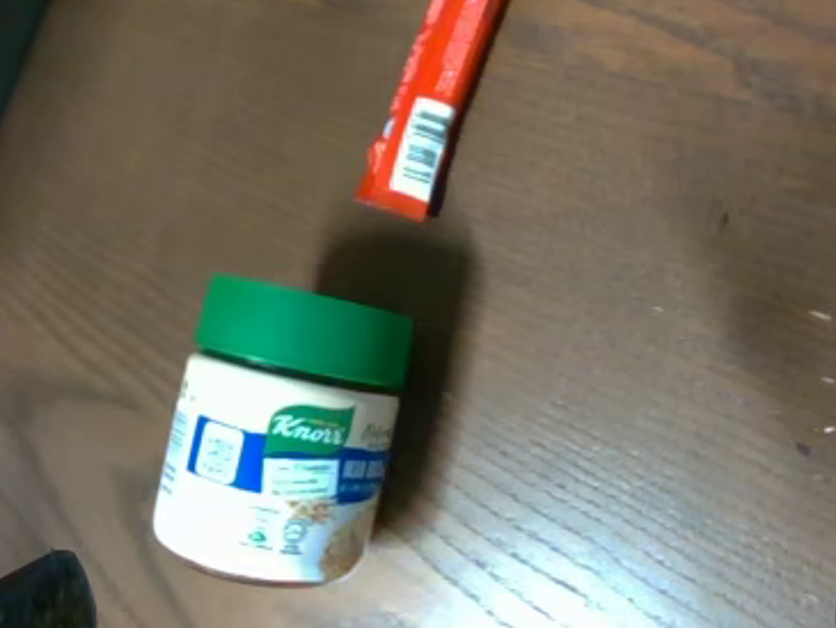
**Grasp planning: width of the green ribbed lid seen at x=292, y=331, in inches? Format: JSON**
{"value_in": 0.9}

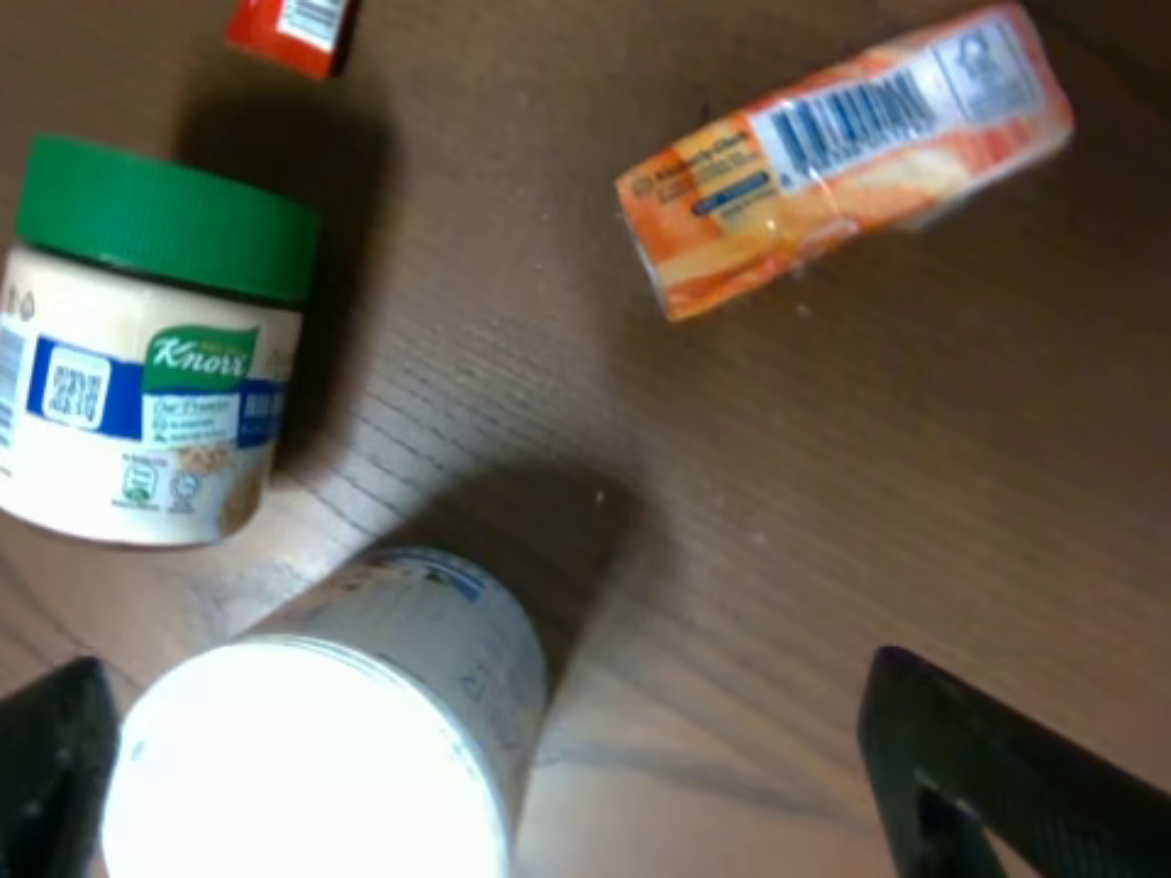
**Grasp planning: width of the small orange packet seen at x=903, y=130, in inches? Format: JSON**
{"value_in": 1.2}

